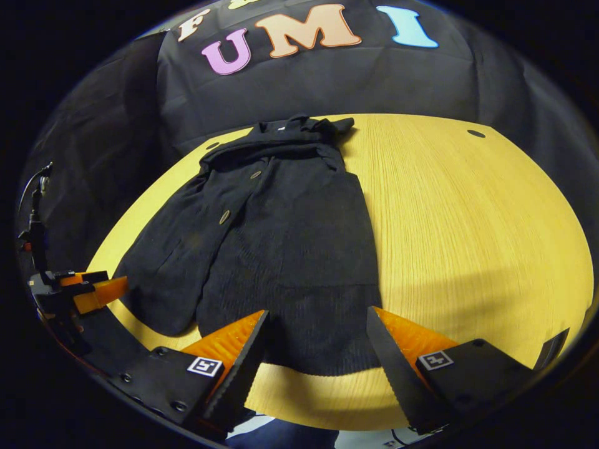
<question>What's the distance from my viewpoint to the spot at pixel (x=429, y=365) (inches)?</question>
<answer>2.0 inches</answer>
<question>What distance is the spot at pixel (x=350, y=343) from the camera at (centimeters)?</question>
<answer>12.3 centimeters</answer>
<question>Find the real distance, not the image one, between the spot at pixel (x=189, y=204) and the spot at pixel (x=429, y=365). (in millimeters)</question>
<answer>366 millimeters</answer>
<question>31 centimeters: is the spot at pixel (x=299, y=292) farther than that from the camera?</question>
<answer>No</answer>
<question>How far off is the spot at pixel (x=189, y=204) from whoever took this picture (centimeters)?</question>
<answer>30.9 centimeters</answer>
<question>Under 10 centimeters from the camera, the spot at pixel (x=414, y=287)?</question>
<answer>No</answer>
